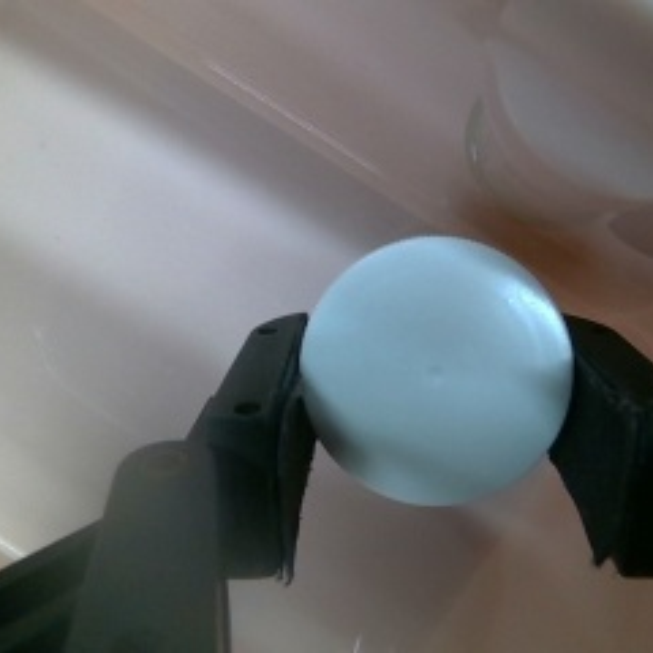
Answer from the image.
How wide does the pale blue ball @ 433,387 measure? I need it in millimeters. Approximately 39 mm.
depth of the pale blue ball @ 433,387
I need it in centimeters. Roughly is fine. Approximately 9 cm.
